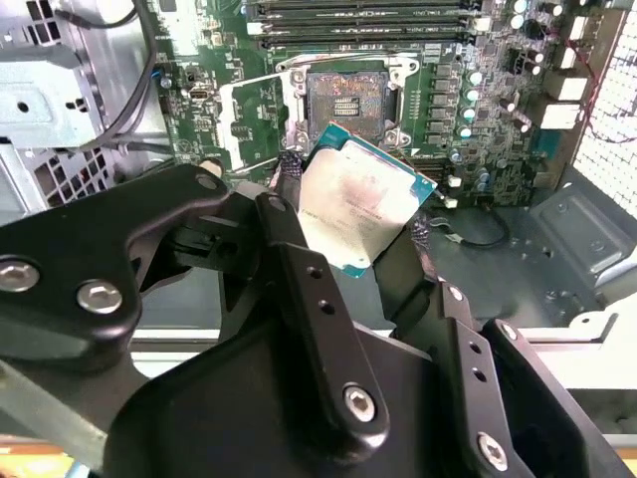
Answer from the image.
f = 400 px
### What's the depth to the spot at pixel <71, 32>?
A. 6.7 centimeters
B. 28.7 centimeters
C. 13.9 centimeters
B.

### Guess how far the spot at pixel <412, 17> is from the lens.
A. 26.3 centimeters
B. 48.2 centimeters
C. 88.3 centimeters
A.

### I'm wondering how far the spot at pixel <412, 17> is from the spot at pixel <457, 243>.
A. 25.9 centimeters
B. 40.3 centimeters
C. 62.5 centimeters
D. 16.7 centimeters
D.

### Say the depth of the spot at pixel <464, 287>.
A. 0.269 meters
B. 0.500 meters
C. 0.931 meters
A.

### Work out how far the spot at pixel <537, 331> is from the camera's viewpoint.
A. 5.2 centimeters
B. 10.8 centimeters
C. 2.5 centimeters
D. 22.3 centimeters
D.

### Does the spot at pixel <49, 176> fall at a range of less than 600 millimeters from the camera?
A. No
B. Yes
B.

